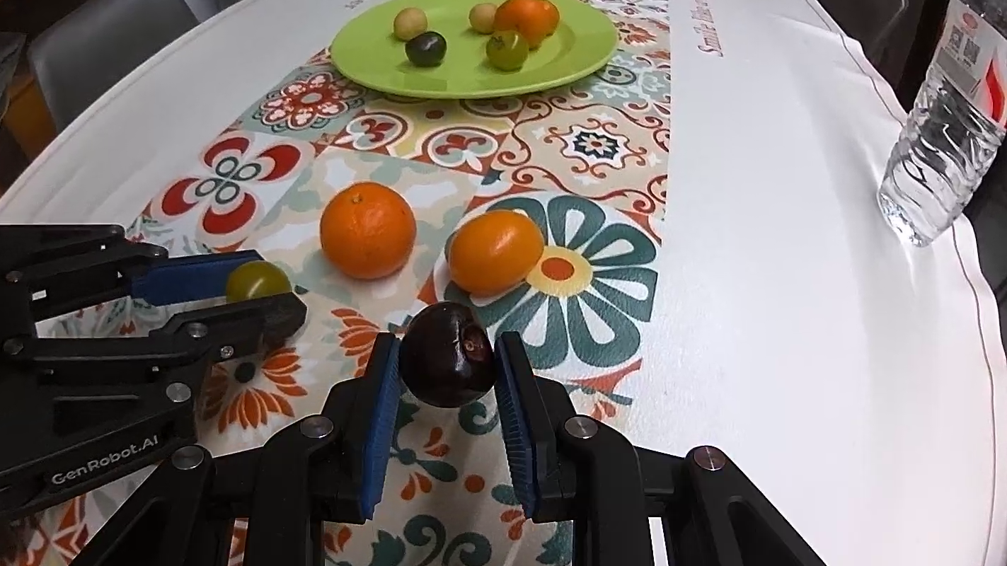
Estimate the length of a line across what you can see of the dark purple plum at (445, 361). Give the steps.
Actual size: about 2.8 cm
Edges: (423, 308), (464, 404)
Size in pixels = sqrt((464 - 423)^2 + (404 - 308)^2) = 104 px
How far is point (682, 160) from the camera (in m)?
0.214
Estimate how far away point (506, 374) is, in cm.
9.6
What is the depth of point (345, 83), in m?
0.302
